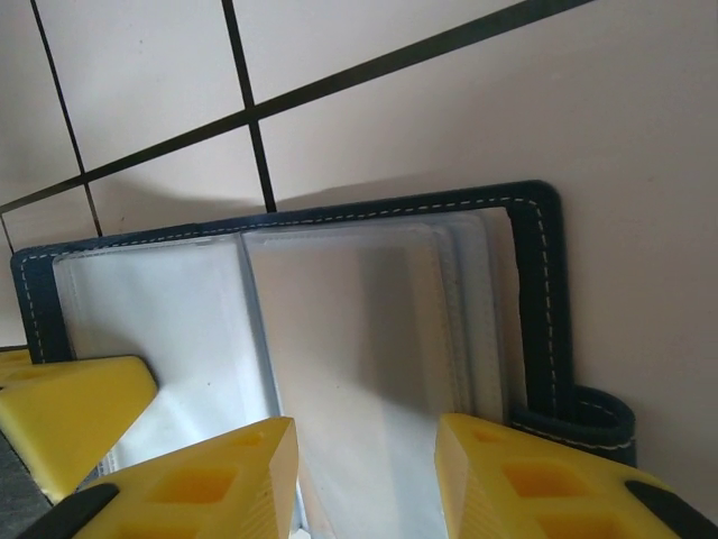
(1) What's the additional depth of the surface at (310, 58) compared with the surface at (679, 421)? Roughly is fine. Tell me briefly.
Solution: The surface at (310, 58) is 24 mm farther back.
(2) Quick one: depth of the surface at (236, 365)? Roughly is fine. Tell me briefly.
Solution: 123 mm, roughly.
(3) nearer the camera? the surface at (138, 24) or the surface at (388, 74)
Tell me briefly.
Solution: The surface at (388, 74) is in front.
(4) Tell me the distance from the camera to the surface at (634, 428). Roughly is fine. Tell me briefly.
Solution: Approximately 80 mm.
(5) I want to know how far the surface at (43, 111) is from the camera. Roughly is fine. Tell me briefly.
Solution: The camera is 180 mm from the surface at (43, 111).
(6) So how far is the surface at (388, 74) from the surface at (138, 24)? Roughly is fine. Tell me briefly.
Solution: roughly 90 mm
(7) Measure the surface at (43, 111) to the surface at (236, 365), straight line. Roughly is fine. Tell me briefly.
Solution: My estimate is 144 mm.
